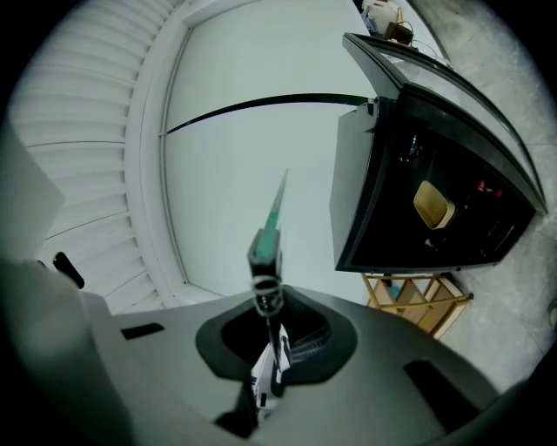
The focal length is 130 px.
Query: Work out how far the surface at (348, 284) is from the camera's viewpoint.
Result: 95.1 cm.
Query: how far away is the surface at (179, 260) from the camera in this shot
Result: 133.6 cm.
Query: How much farther than the surface at (346, 140) is the surface at (230, 229) from the camera?
Result: 76.4 cm.
Query: Does the surface at (201, 192) fall at a range of less than 40 cm from the camera? (yes/no)
Result: No.
